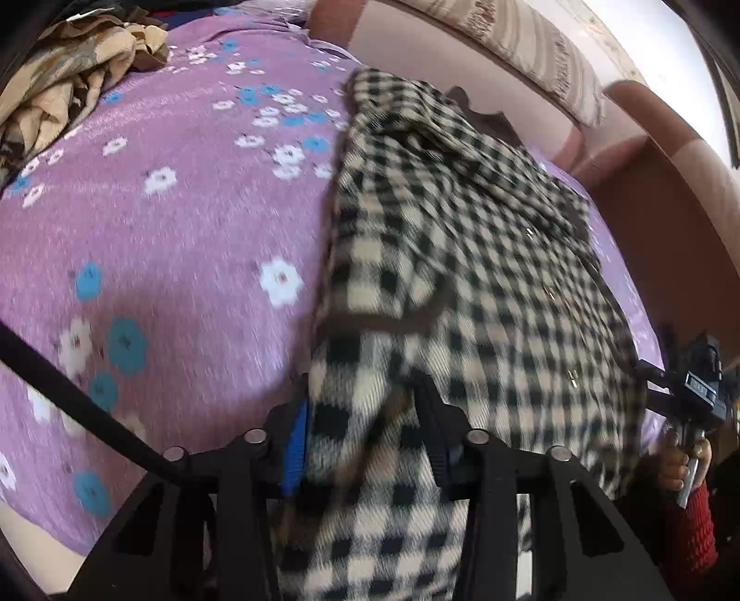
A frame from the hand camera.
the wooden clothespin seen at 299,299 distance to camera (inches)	Not in this picture.
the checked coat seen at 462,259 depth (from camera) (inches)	8
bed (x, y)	162,241
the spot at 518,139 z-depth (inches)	16
